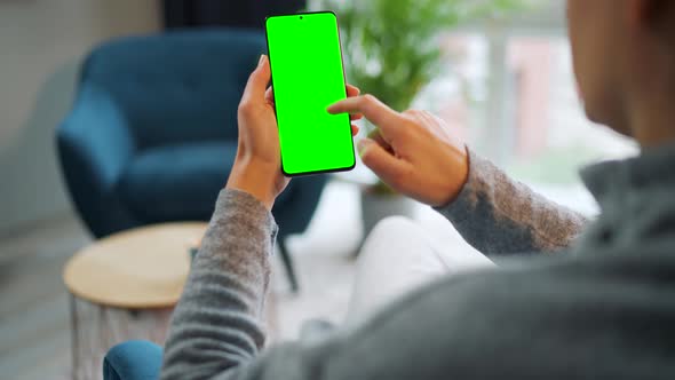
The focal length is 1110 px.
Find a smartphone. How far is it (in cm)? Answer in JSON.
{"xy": [309, 93], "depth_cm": 108.1}
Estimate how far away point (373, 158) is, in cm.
95.7
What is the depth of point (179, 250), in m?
1.52
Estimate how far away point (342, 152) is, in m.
1.09
